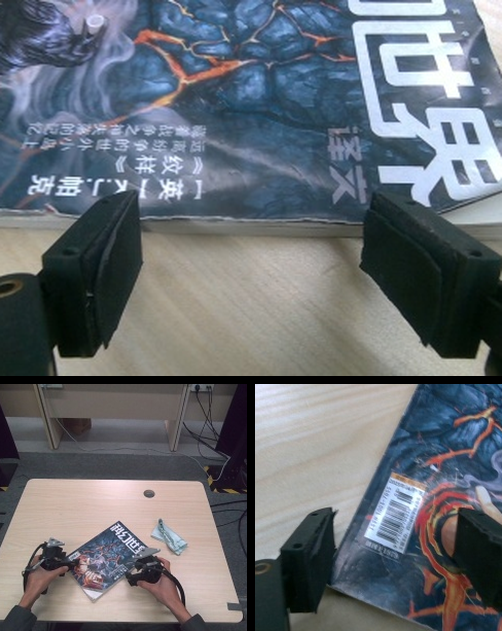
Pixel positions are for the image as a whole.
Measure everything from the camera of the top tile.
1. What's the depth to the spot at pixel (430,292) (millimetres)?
Roughly 71 mm.
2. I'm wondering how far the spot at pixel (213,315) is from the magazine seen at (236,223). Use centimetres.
Roughly 2.9 cm.
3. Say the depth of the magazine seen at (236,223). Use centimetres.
Roughly 11.0 cm.
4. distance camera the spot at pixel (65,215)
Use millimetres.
Roughly 107 mm.
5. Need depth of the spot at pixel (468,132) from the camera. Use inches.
Roughly 5.0 in.
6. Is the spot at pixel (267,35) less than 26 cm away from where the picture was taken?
Yep.
